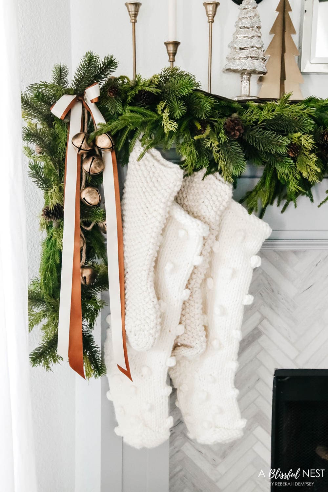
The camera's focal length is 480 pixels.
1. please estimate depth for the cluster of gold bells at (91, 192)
Roughly 103.8 cm from the viewpoint.
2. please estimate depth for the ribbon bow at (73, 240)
Roughly 101.2 cm from the viewpoint.
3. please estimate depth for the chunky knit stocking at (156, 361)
Roughly 109.5 cm from the viewpoint.
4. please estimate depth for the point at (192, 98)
Roughly 101.4 cm from the viewpoint.
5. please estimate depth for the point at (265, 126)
Roughly 104.0 cm from the viewpoint.
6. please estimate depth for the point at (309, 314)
Roughly 128.6 cm from the viewpoint.
